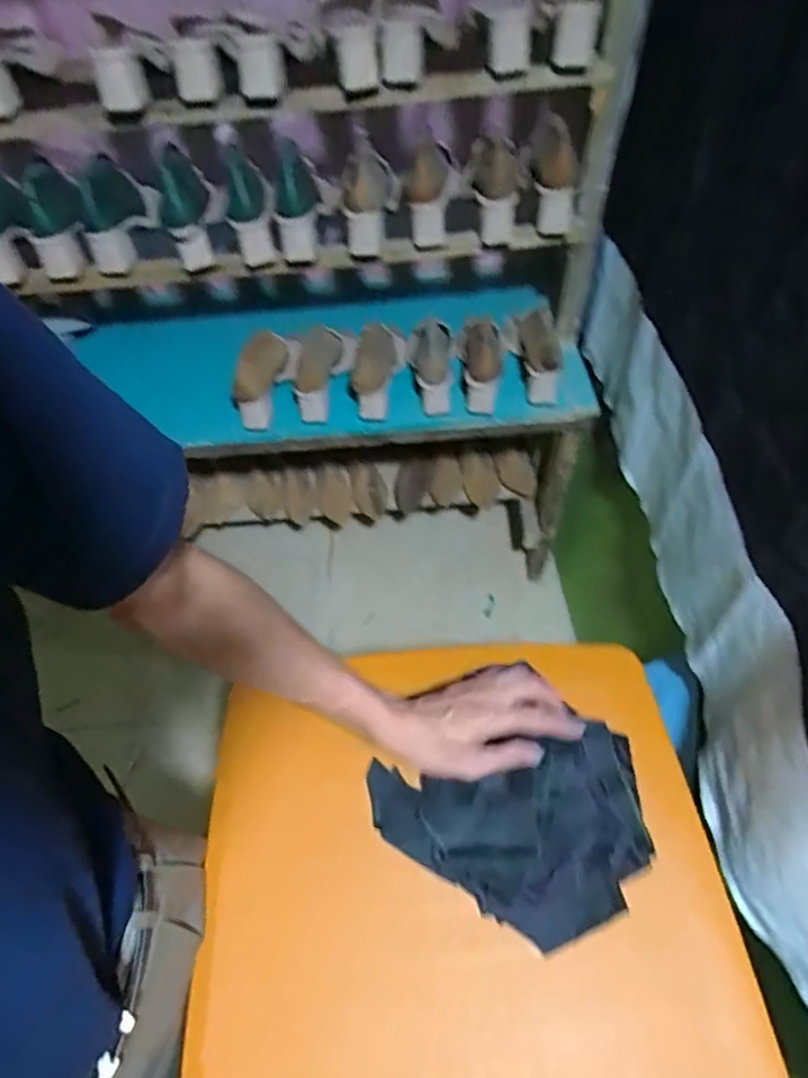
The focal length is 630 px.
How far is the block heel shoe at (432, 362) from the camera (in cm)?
108.4
